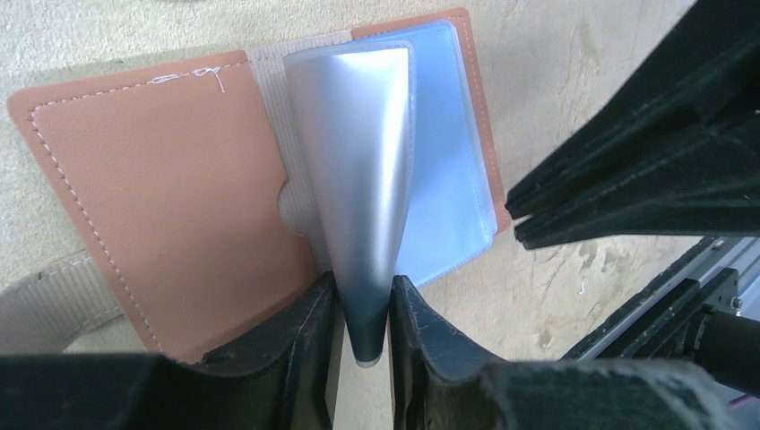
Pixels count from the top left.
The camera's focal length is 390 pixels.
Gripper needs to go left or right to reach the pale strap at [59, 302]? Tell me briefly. Relative to the end effector, the pale strap at [59, 302] falls on the left.
